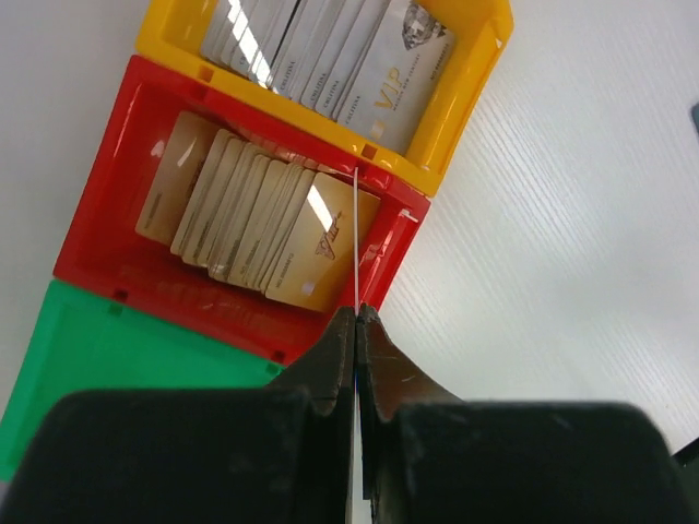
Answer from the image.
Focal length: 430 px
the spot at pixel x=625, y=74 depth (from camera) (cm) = 30.7
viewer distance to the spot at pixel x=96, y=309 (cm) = 22.1
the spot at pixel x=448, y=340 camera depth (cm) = 33.4
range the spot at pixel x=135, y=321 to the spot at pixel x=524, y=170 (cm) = 27.6
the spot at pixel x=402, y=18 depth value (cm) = 26.2
